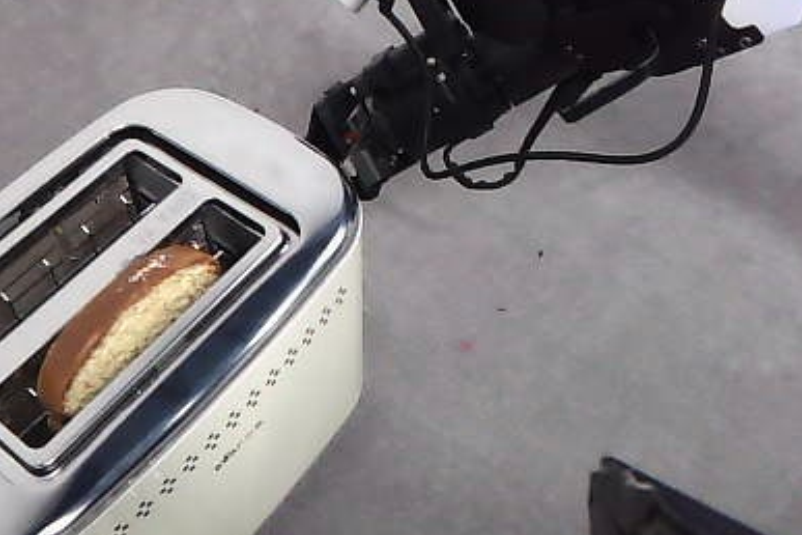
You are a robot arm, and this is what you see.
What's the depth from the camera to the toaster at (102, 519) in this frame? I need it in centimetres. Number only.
36.8
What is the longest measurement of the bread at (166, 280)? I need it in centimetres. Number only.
9.5
